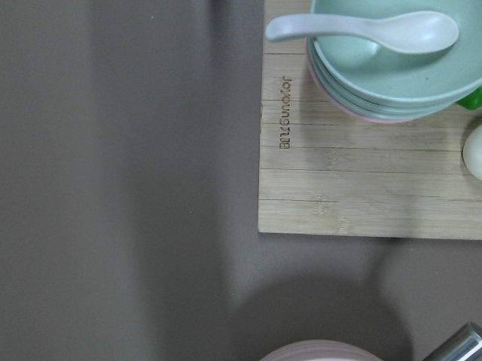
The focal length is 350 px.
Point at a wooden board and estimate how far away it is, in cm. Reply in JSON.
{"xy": [361, 181], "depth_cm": 34.2}
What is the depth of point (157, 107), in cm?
36.0
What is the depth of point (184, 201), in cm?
36.3
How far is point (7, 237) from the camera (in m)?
0.38
